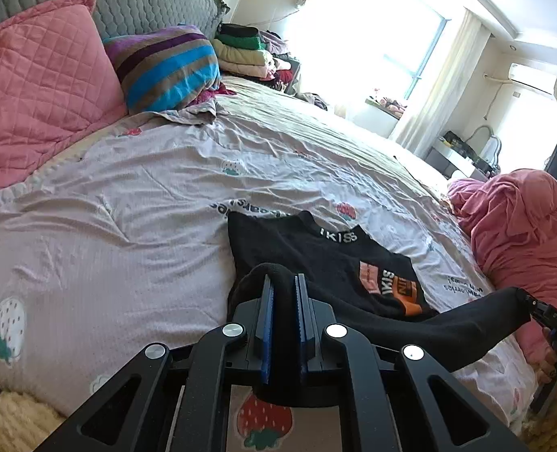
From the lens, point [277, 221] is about 17.5 inches away.
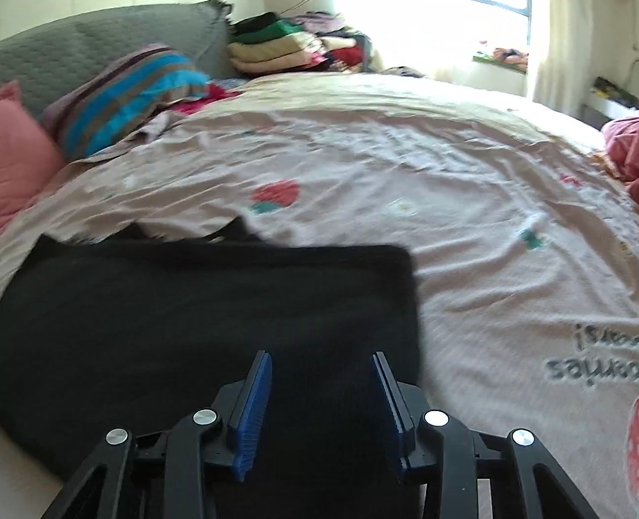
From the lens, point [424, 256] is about 9.9 inches away.
